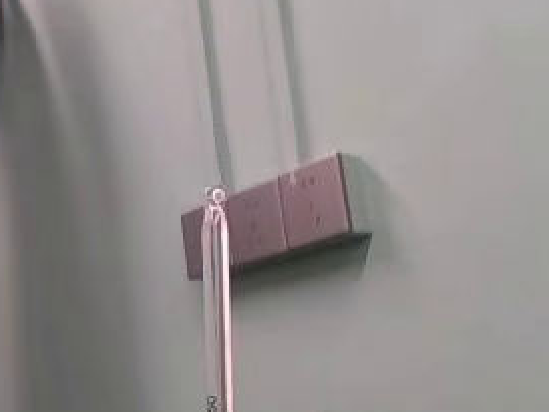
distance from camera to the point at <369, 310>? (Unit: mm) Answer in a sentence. The camera is 837 millimeters from the point at <369, 310>.
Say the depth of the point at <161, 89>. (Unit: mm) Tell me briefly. Depth: 1114 millimeters.
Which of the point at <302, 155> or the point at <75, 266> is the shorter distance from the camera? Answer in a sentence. The closer one is the point at <302, 155>.
